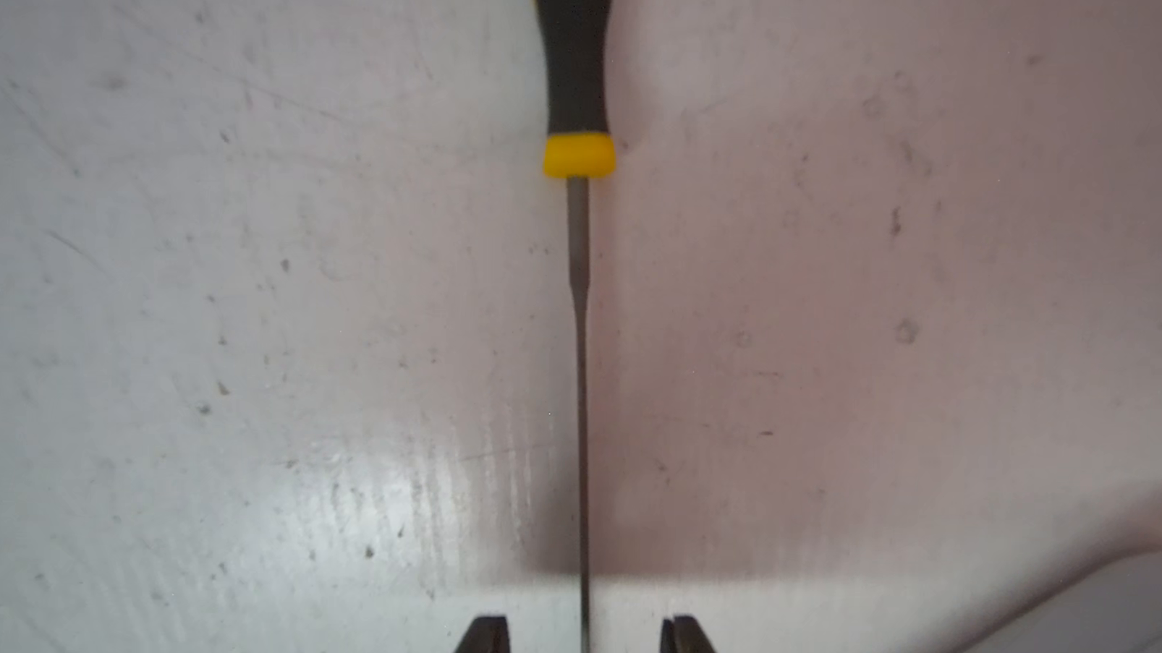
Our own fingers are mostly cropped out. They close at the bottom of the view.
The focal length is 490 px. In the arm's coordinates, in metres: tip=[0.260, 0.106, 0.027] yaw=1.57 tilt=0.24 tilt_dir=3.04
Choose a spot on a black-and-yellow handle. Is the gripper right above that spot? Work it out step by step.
Black-and-yellow handle: pixel (571, 10)
Where the gripper would land: (597, 577)
Gap right in the image: about -0.004 m
Gap up in the image: about 0.104 m
Image right, in the arm's axes = (cos(yaw), sin(yaw)) = (cos(1.57), sin(1.57)) = (0.001, 1.000)
Image up, in the arm's axes = (-sin(yaw), cos(yaw)) = (-1.000, 0.001)
Move = gap right * image right + gap up * image up = -0.004 * (0.001, 1.000) + 0.104 * (-1.000, 0.001) = (-0.104, -0.004) m
New position = tip + move = (0.260, 0.106) + (-0.104, -0.004) = (0.156, 0.102) m
Distance to move = sqrt((-0.104)^2 + (-0.004)^2) = 0.104 m
Lined up (within 0.02 m)? 0.104 >= 0.02, so no
